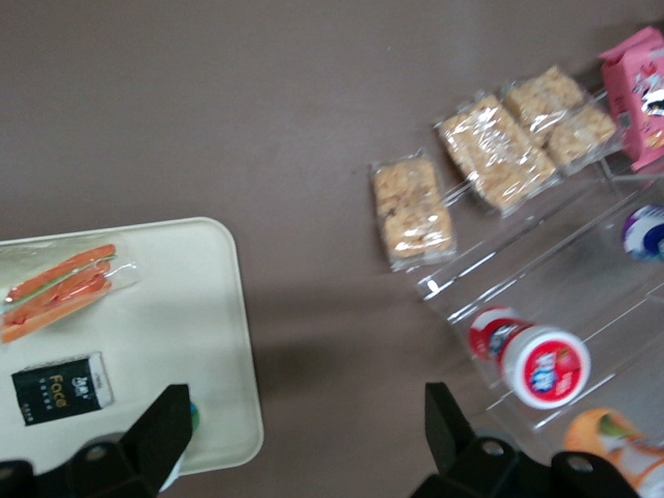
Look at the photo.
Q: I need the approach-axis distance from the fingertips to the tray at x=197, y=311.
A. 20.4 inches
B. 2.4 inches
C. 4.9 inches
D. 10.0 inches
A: D. 10.0 inches
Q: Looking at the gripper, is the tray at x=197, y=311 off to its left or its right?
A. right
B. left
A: B. left
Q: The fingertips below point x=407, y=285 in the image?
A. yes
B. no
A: A. yes
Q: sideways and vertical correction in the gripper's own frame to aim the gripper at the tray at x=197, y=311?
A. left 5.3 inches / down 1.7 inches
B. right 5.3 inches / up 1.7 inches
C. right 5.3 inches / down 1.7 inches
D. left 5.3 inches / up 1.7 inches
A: A. left 5.3 inches / down 1.7 inches
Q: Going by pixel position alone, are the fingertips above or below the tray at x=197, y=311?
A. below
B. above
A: A. below
